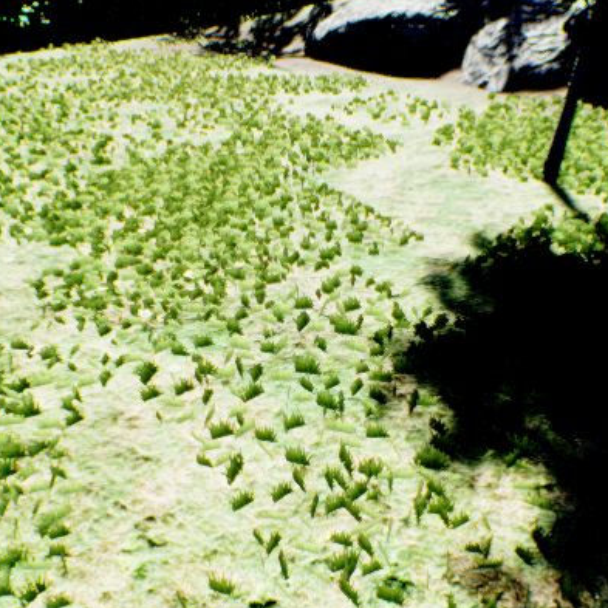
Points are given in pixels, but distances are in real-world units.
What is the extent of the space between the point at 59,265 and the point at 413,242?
254cm

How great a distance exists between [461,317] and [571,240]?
146 centimetres

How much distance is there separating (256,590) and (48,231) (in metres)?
3.29

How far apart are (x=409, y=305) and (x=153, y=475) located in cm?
176

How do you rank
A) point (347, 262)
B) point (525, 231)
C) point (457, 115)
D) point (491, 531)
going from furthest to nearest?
point (457, 115)
point (525, 231)
point (347, 262)
point (491, 531)

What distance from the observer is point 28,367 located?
255cm

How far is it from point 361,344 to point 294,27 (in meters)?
12.8

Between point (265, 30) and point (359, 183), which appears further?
point (265, 30)

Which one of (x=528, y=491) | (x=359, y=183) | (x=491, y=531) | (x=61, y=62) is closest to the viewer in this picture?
(x=491, y=531)

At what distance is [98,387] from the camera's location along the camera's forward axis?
7.96 feet

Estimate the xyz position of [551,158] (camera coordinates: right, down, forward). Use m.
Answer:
(2.22, -1.29, 4.55)

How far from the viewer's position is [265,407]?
90.3 inches

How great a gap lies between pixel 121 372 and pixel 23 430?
0.52 meters

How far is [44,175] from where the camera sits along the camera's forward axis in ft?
16.3

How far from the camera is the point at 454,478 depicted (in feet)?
6.25

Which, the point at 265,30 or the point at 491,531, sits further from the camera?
the point at 265,30

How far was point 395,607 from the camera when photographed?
1524mm

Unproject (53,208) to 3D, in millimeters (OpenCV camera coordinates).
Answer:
(-2034, -766, 4100)

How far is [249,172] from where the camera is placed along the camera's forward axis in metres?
4.94

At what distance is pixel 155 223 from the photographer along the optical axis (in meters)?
3.85

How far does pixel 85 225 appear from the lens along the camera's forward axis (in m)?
4.01

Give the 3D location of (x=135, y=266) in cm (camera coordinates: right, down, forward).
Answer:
(-114, -24, 339)
